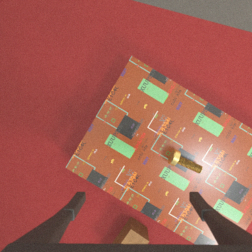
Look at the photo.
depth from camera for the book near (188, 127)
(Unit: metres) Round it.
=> 0.22 m
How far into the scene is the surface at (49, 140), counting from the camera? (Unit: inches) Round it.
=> 10 in
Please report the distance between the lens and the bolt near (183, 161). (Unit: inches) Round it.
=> 8 in
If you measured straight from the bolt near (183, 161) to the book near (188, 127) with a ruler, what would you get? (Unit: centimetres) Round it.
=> 4 cm
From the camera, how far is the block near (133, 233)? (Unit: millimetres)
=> 229 mm
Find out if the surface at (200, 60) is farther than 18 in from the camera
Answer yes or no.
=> No
